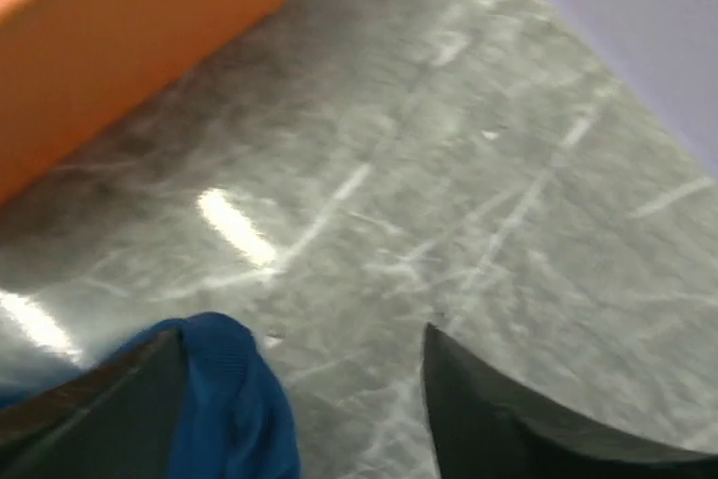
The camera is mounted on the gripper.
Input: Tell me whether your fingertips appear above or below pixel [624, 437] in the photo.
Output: above
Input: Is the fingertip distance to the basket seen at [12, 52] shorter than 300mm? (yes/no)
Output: yes
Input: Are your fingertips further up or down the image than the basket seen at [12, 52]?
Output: down
